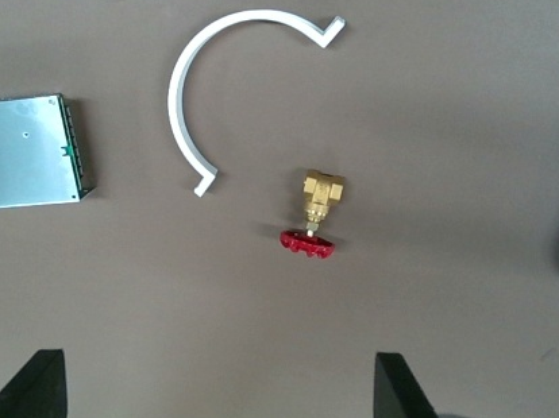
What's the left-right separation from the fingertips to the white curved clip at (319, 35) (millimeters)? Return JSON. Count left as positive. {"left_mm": -64}
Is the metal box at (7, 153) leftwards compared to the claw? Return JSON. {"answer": true}
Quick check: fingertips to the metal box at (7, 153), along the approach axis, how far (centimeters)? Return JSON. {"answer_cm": 31}
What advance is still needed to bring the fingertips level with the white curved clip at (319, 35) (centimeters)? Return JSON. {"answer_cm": 28}
